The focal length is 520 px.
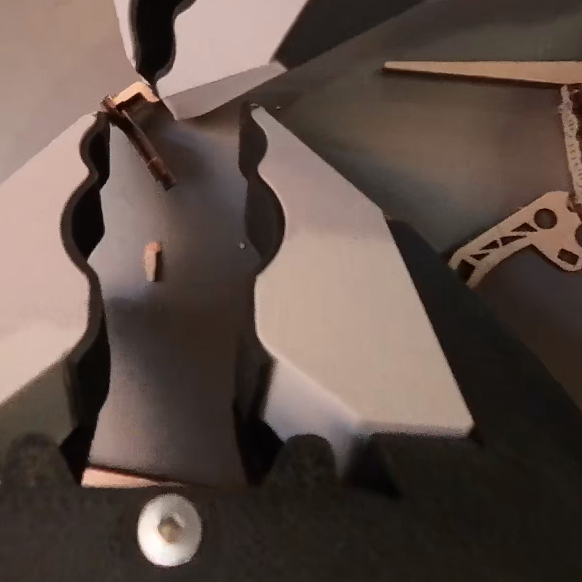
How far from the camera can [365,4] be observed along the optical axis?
0.065 meters

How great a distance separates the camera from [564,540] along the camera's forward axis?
0.066m

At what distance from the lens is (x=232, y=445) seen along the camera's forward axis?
14.9 centimetres

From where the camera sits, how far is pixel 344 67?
14.5 cm

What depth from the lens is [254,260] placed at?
0.148 metres

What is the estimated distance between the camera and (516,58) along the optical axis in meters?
0.143

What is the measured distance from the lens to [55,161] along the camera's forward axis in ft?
0.321

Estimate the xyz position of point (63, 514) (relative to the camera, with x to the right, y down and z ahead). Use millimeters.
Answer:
(-22, 21, 53)

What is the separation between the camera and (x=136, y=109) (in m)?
0.146

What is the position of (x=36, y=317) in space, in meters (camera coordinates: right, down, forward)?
(-0.037, 0.004, 0.072)

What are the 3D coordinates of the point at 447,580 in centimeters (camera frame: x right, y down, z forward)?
(1.2, 2.4, 5.7)

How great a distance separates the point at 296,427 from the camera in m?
0.078
